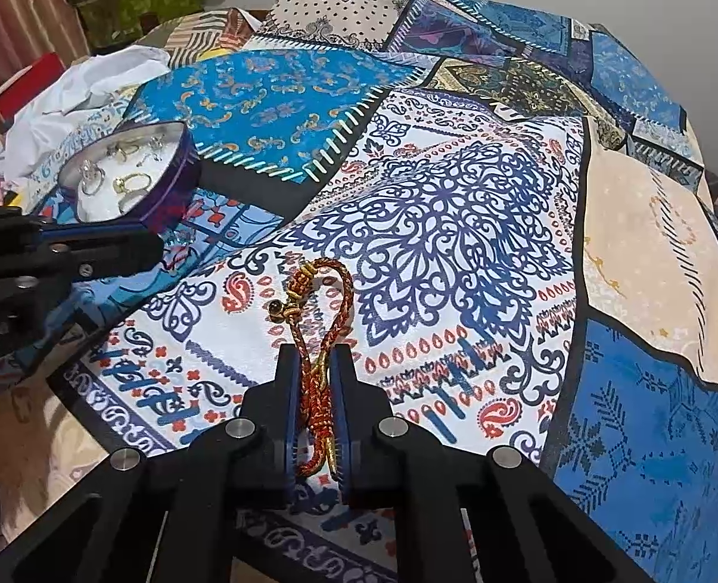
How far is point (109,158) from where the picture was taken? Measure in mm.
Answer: 206 millimeters
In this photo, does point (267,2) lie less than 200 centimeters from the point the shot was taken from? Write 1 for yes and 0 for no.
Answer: 1
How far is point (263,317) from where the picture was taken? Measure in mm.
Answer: 133 millimeters
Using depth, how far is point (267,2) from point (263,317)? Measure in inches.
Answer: 68.1 inches
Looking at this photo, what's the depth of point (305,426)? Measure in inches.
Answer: 4.1 inches
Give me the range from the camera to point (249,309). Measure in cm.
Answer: 13.5 centimeters
